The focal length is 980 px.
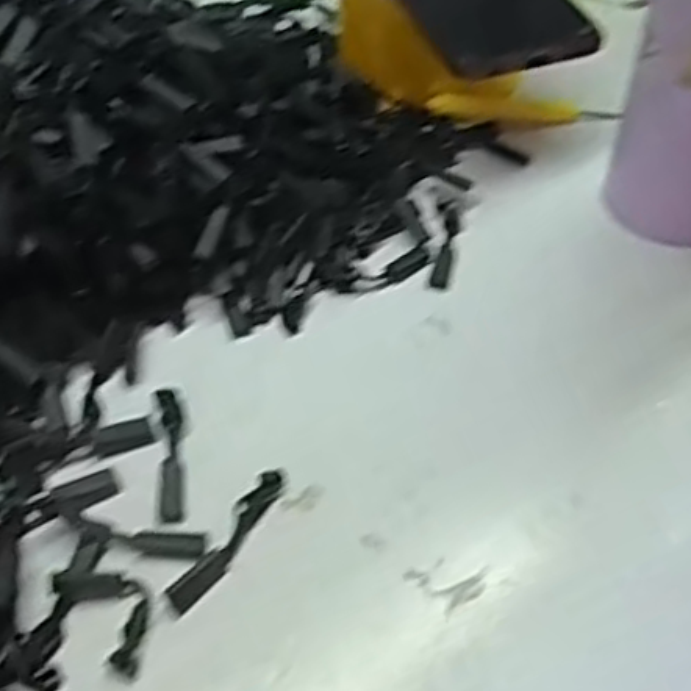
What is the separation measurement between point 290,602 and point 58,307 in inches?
5.62

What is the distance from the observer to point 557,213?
45.1cm

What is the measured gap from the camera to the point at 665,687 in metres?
0.310

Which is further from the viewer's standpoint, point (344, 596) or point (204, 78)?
point (204, 78)

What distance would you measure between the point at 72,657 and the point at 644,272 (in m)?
0.281

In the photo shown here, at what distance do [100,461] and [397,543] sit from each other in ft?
0.365

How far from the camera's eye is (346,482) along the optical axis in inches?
14.06

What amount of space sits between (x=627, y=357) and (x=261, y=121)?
18.9 centimetres

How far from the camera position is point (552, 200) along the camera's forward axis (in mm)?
457

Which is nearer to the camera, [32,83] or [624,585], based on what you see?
[624,585]

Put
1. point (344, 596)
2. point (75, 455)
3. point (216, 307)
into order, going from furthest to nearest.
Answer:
1. point (216, 307)
2. point (75, 455)
3. point (344, 596)

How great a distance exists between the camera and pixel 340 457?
364 millimetres

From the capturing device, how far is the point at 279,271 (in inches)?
16.35

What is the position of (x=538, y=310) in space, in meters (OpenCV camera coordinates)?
(0.082, -0.015, 0.412)

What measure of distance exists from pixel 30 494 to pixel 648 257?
0.279 meters

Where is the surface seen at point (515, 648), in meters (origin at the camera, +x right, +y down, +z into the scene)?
(0.055, 0.098, 0.316)

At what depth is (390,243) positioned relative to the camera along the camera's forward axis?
433mm

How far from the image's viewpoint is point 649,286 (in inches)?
16.70

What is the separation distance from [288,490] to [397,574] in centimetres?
5.1

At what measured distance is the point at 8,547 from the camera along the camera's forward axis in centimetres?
33.1

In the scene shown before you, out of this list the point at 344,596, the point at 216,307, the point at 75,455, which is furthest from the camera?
the point at 216,307

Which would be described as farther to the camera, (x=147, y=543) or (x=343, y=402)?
(x=343, y=402)

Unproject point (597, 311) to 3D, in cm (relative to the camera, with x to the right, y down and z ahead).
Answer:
(10.7, -1.4, 41.1)
